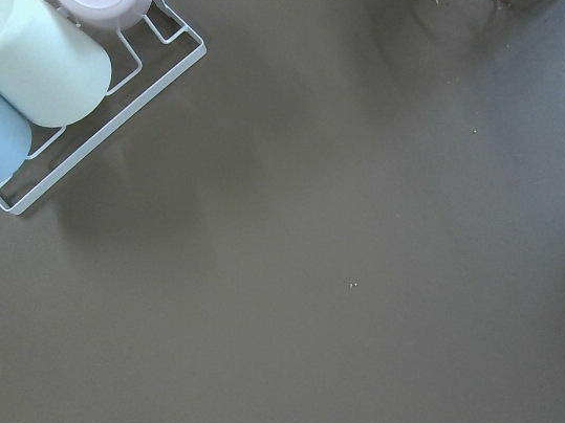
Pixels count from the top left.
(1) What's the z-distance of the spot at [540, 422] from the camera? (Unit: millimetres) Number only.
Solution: 366
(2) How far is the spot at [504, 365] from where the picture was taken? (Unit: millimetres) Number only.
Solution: 378
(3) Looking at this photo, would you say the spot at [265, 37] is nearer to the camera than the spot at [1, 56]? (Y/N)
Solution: N
